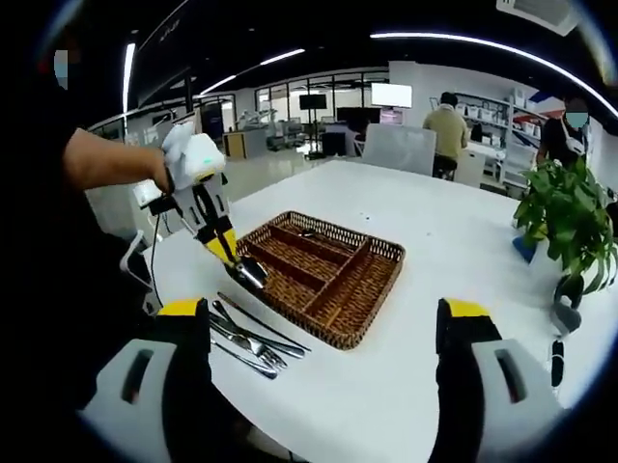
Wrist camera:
The range from the camera to point <238, 216> is 68.5 cm.
Point <277, 274> and point <215, 110> sit about 677.1 cm from each other.
Measured from the camera, point <265, 155> is 510.6 cm away.
Point <345, 234> and point <238, 216> sit about 39.6 cm from each other.
The distance from the camera to point <215, 110> is 527.4 cm.
The distance between the lens and point <272, 204> is 75.9 cm.
